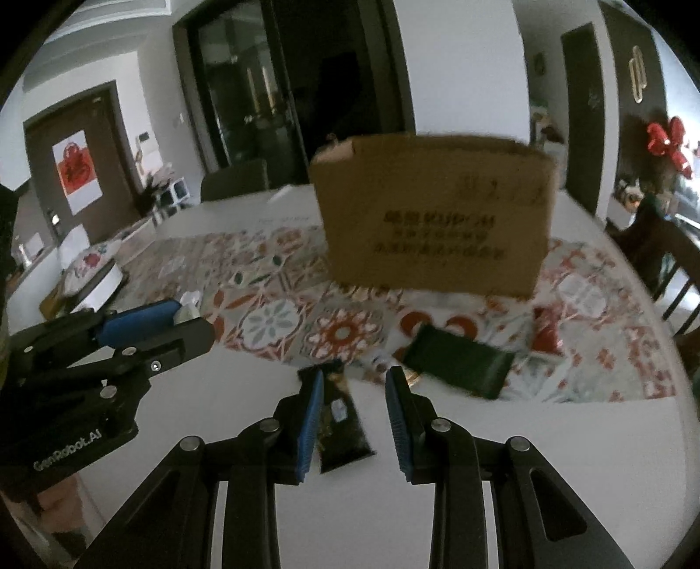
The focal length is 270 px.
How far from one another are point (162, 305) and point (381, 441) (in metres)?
0.171

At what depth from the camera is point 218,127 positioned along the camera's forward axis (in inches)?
59.00

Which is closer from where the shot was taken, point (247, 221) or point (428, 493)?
point (428, 493)

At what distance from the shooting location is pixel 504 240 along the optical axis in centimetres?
22.0

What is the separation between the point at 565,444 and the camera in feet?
0.436

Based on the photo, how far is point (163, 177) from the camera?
1617 mm

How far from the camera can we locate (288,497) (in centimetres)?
14.8

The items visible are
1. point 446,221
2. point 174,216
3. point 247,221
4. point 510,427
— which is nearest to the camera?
point 510,427

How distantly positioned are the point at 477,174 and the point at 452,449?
0.677ft

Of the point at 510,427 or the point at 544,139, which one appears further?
the point at 544,139

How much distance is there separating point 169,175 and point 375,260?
228.3cm

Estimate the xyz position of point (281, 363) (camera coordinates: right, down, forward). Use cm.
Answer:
(-6.9, 5.9, 24.7)

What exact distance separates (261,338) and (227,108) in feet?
6.517

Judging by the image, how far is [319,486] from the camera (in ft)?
0.504

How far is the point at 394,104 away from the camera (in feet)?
3.884

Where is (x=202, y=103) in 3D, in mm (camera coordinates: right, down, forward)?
(-1133, -1477, 1362)

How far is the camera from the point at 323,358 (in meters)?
0.245
